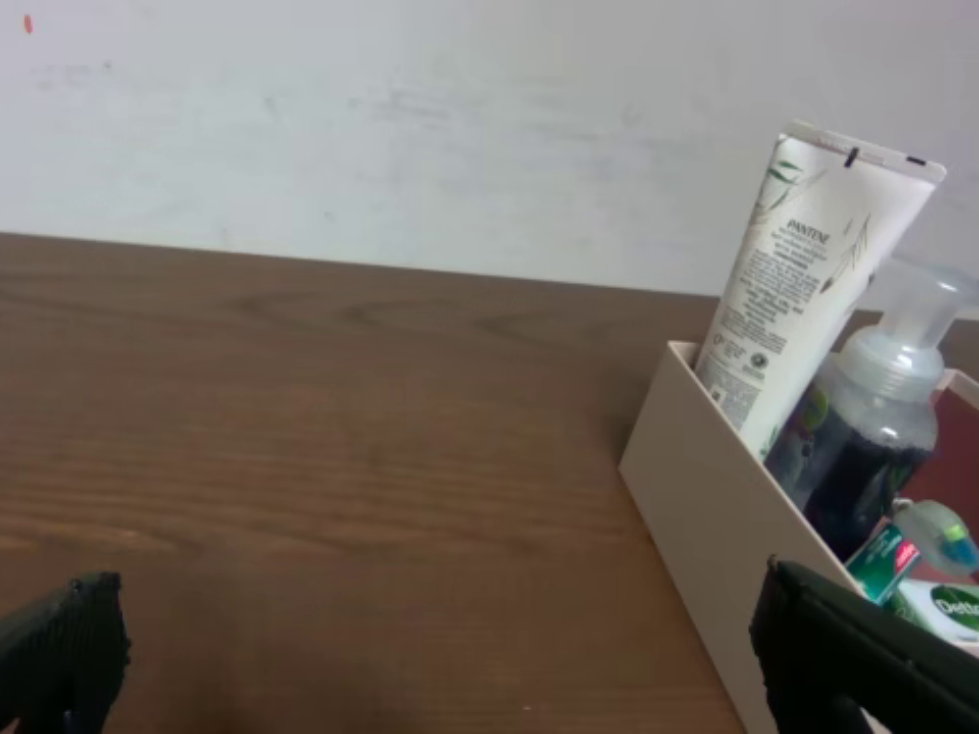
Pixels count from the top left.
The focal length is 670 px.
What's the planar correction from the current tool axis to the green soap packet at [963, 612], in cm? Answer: right 25.0, then down 16.5
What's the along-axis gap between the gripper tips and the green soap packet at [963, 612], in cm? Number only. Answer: 15.4
